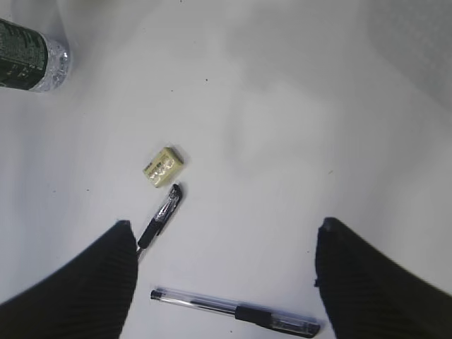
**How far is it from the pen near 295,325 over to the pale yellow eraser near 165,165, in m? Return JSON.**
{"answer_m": 0.170}

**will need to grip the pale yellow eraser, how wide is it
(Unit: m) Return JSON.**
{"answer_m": 0.034}

